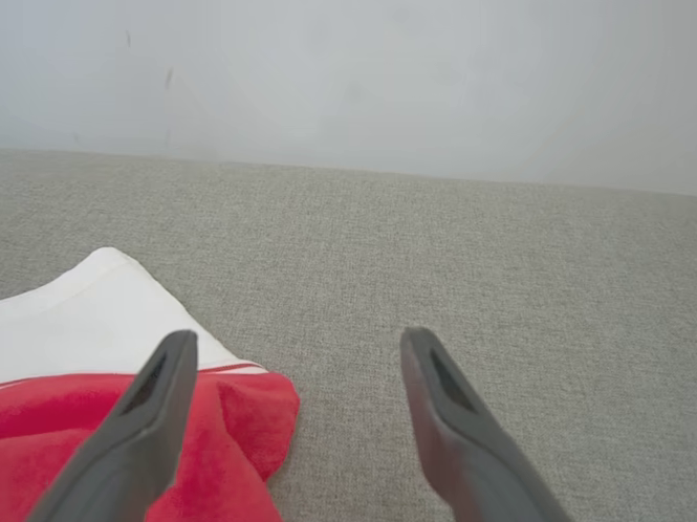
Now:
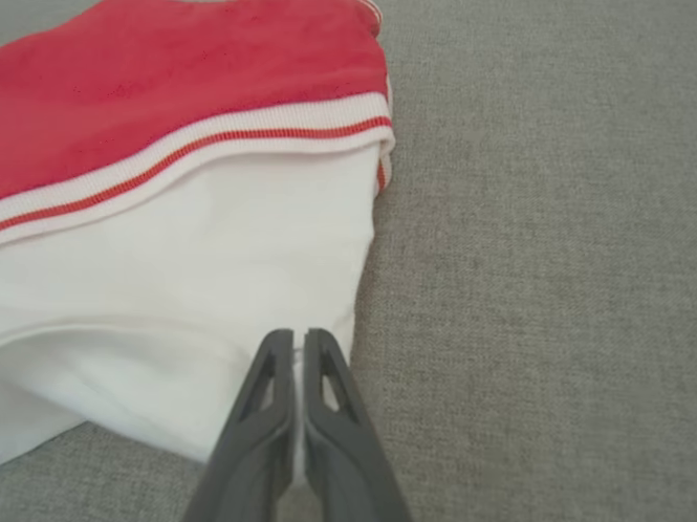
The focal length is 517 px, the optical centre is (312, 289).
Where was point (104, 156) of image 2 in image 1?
hidden
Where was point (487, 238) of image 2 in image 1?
out of view
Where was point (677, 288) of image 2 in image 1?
out of view
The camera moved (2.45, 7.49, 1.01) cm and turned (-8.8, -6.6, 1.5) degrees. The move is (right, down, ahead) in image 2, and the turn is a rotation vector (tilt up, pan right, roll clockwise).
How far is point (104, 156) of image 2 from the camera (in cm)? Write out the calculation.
Same point in image 1: hidden, so can't triangulate
Estimated depth ≈ 14.2 cm
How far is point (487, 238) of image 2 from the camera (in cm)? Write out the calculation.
Same point in image 1: out of view, so can't triangulate
Estimated depth ≈ 15.3 cm
